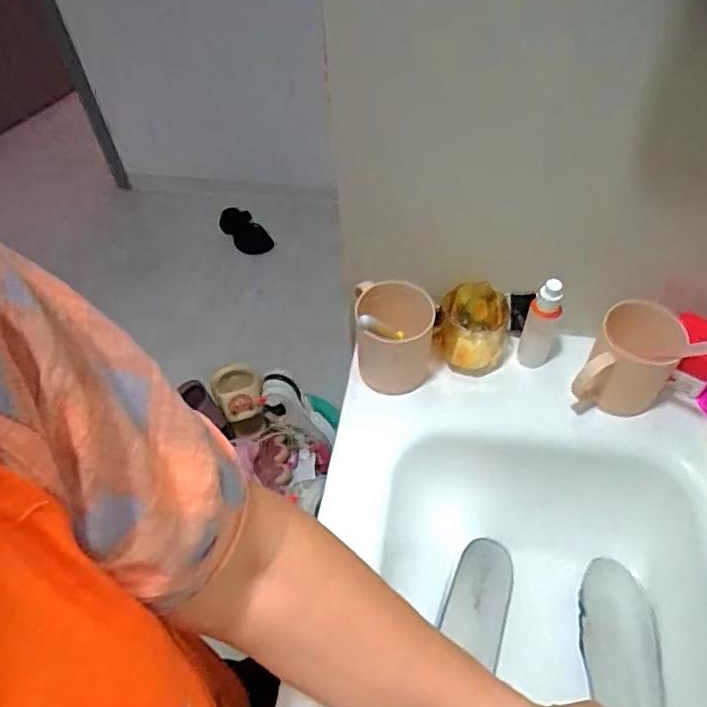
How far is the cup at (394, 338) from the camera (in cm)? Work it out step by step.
Opposite edges: (394, 280), (394, 395)
Real size ≈ 13.0 cm
Size in the image = 395 - 280 = 115 px
Focal length ≈ 570 px
Distance from the camera = focal length * real size / size in the image = 570 * 13.0 / 115 = 64.4 cm
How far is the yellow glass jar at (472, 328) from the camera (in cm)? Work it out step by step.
Opposite edges: (472, 281), (472, 376)
Real size ≈ 11.4 cm
Size in the image = 376 - 281 = 95 px
Distance from the camera = focal length * real size / size in the image = 570 * 11.4 / 95 = 68.4 cm
